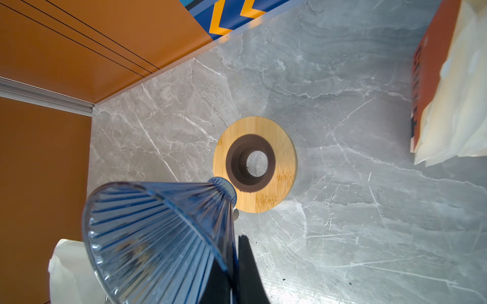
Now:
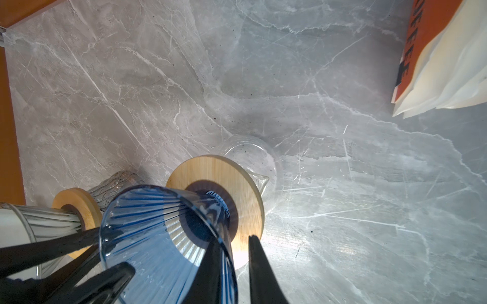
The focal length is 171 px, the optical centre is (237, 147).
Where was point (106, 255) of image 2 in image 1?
moved
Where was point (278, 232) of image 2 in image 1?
[313, 282]
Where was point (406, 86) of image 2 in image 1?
[418, 139]
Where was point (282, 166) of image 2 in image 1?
[312, 211]
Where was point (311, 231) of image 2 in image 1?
[350, 283]
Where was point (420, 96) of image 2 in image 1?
[432, 149]
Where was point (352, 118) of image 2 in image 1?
[374, 166]
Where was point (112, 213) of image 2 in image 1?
moved
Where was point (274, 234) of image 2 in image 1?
[310, 284]
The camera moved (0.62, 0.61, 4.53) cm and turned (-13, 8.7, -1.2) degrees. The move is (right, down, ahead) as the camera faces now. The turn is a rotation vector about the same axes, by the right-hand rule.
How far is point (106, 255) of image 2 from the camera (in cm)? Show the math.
Same point in image 1: it moved, so can't triangulate
Depth by eye ≈ 11.2 cm
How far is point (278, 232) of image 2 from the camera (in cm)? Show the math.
Same point in image 1: (313, 282)
Lens distortion: small, but non-square pixels can throw off triangulation
Depth by eye ≈ 25.7 cm
